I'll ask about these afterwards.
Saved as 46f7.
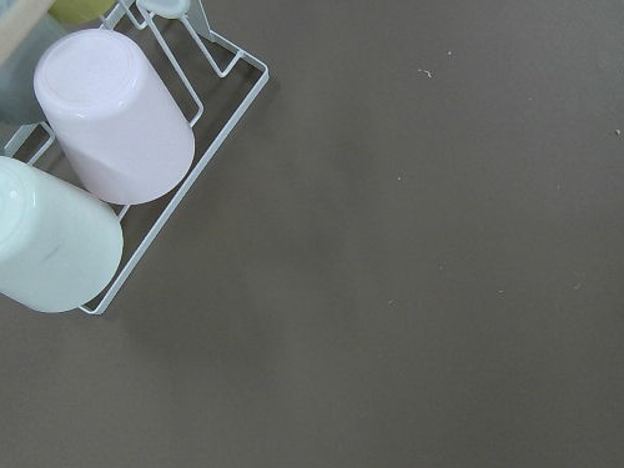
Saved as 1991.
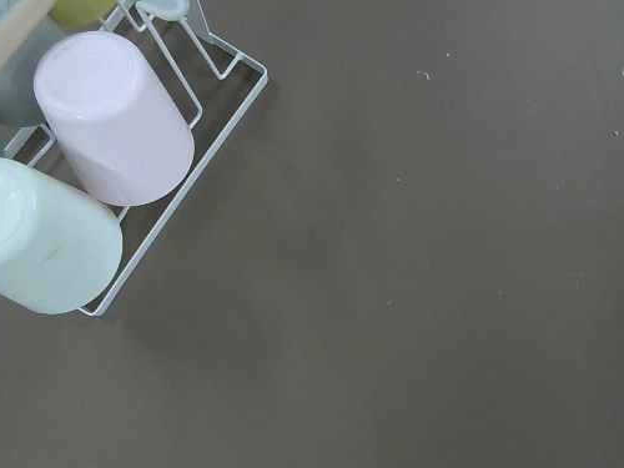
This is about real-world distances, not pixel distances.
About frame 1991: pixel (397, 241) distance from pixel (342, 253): 4.3cm.
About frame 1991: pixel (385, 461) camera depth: 41.3cm.
